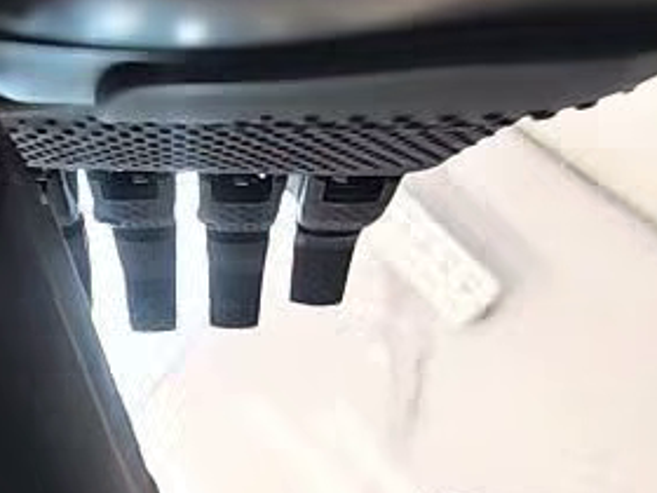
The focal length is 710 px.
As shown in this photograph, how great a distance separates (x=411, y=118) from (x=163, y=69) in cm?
2.9

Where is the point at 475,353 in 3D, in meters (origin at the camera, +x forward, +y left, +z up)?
(0.715, -0.135, -0.104)

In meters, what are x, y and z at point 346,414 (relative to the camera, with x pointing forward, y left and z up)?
(0.731, -0.016, -0.172)

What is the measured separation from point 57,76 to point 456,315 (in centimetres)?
69.3

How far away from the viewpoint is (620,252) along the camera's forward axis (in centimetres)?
70.6

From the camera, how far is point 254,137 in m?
0.09

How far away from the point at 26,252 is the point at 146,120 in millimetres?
18

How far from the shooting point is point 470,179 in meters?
0.77

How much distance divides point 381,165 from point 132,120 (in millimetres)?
48

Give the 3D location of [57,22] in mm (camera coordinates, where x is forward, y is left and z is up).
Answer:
(52, 20, 17)

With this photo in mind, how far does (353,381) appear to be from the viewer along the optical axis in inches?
29.17

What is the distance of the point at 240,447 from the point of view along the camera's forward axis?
75.2cm

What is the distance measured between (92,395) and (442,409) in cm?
66.8

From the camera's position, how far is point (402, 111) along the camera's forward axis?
0.07 metres

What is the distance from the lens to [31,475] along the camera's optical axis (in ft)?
0.19

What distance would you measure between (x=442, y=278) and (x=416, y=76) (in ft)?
2.27

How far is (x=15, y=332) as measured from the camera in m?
0.06

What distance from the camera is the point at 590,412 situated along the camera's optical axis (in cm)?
66.9
